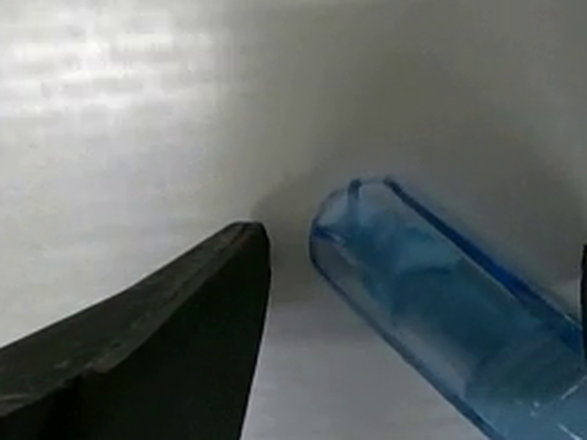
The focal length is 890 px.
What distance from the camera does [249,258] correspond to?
14.1cm

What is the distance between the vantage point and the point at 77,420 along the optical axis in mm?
83

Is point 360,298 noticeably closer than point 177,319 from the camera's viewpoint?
No

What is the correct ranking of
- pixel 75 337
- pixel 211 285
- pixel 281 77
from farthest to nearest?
pixel 281 77 > pixel 211 285 > pixel 75 337

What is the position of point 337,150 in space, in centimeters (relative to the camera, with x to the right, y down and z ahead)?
(0.8, -1.2, 14.9)

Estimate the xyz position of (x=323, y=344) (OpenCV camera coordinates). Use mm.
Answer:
(6, 22, 161)

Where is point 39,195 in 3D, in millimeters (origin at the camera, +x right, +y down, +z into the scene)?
(-42, -5, 159)

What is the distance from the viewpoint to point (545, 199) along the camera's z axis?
14.7 cm

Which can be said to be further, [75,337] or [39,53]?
[39,53]

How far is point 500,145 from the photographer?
14.5 centimetres

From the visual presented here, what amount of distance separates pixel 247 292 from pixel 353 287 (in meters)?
0.02

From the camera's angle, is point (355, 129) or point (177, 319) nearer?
point (177, 319)

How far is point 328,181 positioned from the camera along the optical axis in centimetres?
15.1

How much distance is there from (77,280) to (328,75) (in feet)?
0.19

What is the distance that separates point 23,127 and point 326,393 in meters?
0.07

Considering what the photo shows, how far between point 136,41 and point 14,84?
0.071 feet

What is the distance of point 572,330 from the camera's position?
0.15 metres

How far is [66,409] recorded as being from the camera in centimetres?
8.1

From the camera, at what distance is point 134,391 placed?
9.6 cm

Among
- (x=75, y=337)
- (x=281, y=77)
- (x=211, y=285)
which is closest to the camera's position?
(x=75, y=337)

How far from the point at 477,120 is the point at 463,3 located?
19mm

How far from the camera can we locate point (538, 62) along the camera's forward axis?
14.0 cm
